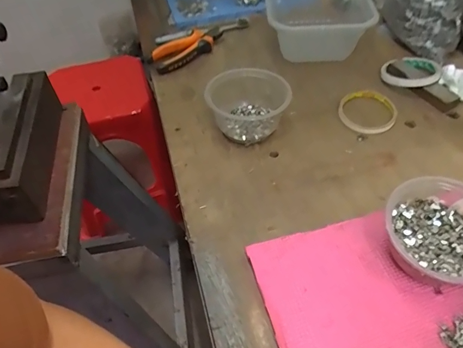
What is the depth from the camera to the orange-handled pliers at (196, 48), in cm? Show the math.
Opposite edges: (155, 66), (247, 20)
Real size across the line of sight ~ 18.8 cm
Size in the image = sqrt((247 - 155)**2 + (66 - 20)**2) = 103 px
Focal length ~ 390 px
Distance = focal length * real size / size in the image = 390 * 18.8 / 103 = 71.2 cm
